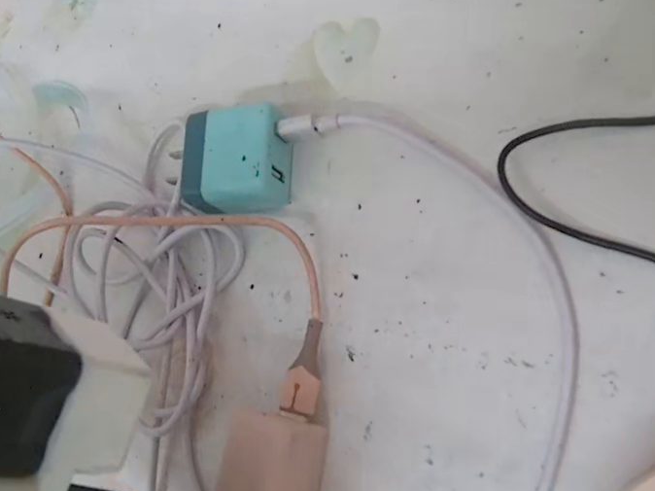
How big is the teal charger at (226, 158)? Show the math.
Real size: about 5.0 cm
Endpoints: (183, 158), (291, 158)
Apparent size = 291 - 183 = 108 px
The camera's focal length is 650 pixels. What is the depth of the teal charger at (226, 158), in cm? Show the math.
Distance = focal length * real size / apparent size = 650 * 5.0 / 108 = 30.1 cm
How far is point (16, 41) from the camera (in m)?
0.425
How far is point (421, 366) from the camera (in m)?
0.257
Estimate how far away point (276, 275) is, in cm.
29.7
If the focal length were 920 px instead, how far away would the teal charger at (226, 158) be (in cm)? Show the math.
Distance = focal length * real size / apparent size = 920 * 5.0 / 108 = 42.6 cm
